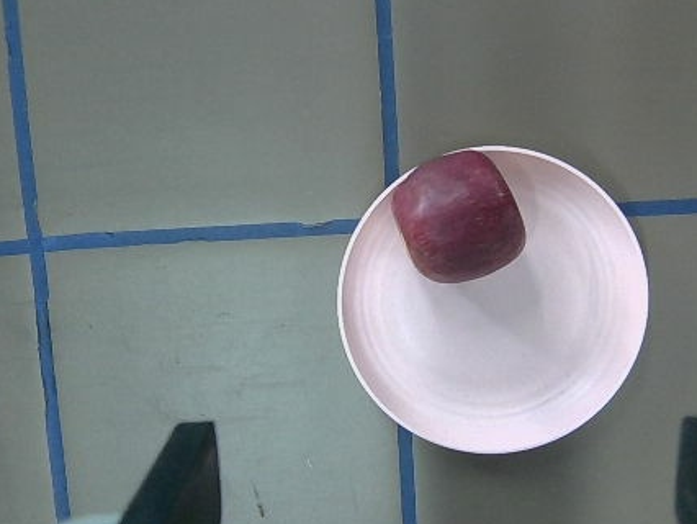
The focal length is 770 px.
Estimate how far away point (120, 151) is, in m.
0.502
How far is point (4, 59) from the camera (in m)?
0.494
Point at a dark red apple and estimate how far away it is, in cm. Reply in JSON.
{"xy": [455, 212], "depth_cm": 42.6}
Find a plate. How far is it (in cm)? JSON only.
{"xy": [493, 364], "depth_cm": 51.3}
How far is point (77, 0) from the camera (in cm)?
49.1
